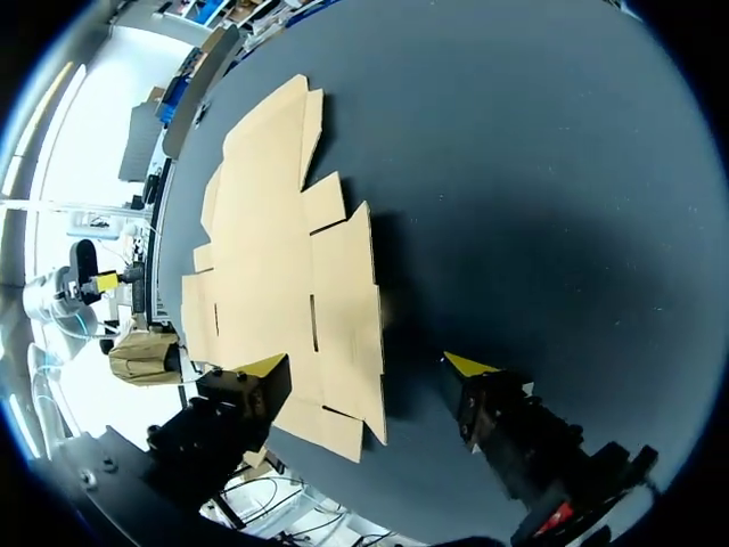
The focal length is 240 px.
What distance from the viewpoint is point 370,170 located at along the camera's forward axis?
0.527 feet

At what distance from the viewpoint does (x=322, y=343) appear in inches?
6.87

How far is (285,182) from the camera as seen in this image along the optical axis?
0.208 m

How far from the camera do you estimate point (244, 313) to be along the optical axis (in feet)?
0.782

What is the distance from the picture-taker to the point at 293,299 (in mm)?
194

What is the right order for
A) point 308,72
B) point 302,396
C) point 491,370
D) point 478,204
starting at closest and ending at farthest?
point 491,370 < point 478,204 < point 302,396 < point 308,72

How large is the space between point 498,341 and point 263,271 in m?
0.206

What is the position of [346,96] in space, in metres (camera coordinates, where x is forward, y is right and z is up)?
(0.177, -0.019, 0.164)

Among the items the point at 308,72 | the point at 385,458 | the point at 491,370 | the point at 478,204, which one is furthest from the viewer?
the point at 308,72

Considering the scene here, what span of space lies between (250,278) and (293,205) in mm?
94

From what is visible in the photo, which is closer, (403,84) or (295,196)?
(403,84)

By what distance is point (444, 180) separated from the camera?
0.133 metres

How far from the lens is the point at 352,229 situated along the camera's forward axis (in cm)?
15.2

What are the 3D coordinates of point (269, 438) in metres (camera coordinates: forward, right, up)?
(0.221, -0.117, -0.197)

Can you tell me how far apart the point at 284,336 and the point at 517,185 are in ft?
0.694

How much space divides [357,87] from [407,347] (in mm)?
221

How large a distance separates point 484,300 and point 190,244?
18.11 inches

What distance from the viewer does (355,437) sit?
0.149 meters

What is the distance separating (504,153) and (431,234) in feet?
0.229

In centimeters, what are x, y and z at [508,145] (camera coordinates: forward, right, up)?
(11.1, 8.5, 7.8)

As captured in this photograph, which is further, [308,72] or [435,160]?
[308,72]

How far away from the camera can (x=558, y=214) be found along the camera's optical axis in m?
0.098

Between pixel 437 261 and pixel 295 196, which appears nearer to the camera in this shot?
pixel 437 261
